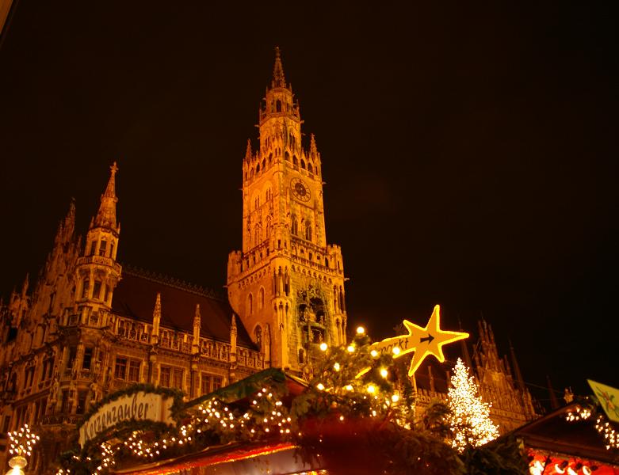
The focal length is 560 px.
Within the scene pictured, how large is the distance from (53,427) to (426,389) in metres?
39.5

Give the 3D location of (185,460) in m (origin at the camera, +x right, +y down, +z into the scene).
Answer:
(-2.85, 5.10, 12.73)

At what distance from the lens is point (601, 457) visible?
611 inches

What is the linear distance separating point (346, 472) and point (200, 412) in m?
3.90

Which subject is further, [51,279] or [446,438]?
[51,279]

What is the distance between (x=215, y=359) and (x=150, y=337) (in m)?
5.32

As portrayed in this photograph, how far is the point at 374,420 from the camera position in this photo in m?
11.0

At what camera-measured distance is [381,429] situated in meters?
11.0

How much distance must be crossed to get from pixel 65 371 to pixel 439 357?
27.3 m

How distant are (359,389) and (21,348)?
3639 centimetres

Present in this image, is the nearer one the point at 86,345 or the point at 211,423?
the point at 211,423

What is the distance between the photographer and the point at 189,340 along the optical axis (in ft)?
135

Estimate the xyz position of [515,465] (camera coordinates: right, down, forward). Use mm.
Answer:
(4248, 4714, 11477)

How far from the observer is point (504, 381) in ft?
221

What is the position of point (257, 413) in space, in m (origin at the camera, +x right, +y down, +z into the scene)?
(-1.05, 3.56, 11.23)

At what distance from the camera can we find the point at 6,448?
114 feet

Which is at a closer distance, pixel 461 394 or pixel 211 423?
pixel 211 423

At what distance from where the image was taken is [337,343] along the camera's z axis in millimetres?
48094

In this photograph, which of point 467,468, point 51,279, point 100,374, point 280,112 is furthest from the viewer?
point 280,112

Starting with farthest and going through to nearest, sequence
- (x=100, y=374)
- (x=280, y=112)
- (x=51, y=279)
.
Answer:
(x=280, y=112) > (x=51, y=279) > (x=100, y=374)

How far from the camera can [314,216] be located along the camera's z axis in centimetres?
5444

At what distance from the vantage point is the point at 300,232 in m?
52.1

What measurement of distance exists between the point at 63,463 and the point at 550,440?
45.4 ft
